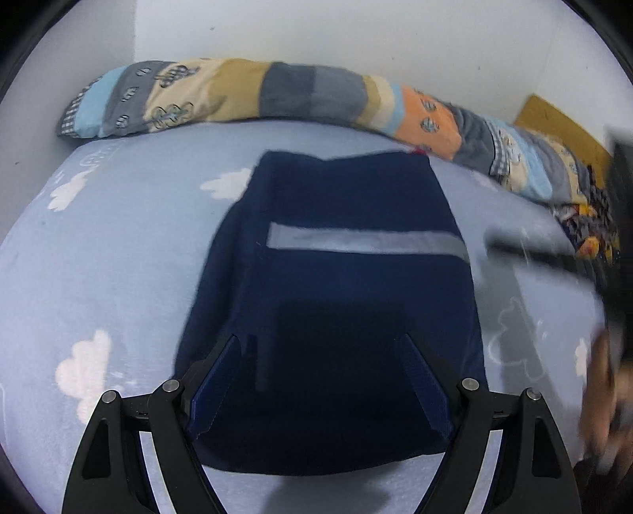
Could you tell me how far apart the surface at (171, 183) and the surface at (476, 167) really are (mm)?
about 679 mm

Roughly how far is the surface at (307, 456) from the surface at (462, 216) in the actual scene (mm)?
about 409 mm

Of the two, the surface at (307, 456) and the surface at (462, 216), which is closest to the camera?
the surface at (307, 456)

